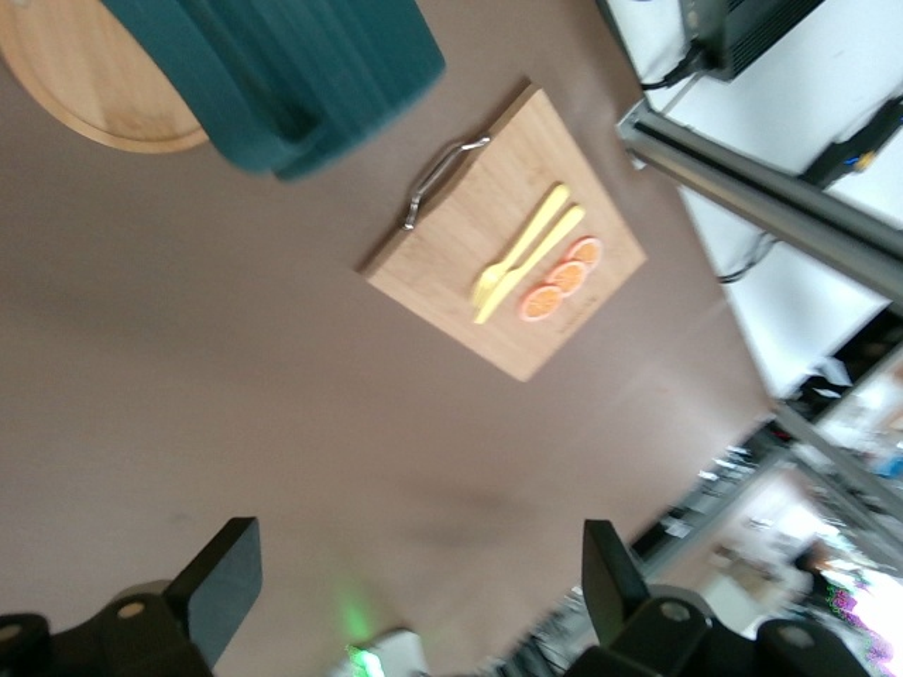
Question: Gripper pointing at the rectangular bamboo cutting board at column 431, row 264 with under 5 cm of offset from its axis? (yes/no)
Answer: no

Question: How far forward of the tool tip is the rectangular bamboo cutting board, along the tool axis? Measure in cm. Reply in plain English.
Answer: Estimated 40.4 cm.

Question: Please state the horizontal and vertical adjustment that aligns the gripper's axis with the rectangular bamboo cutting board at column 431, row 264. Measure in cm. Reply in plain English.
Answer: Move 1.6 cm to the left and 10.9 cm up.

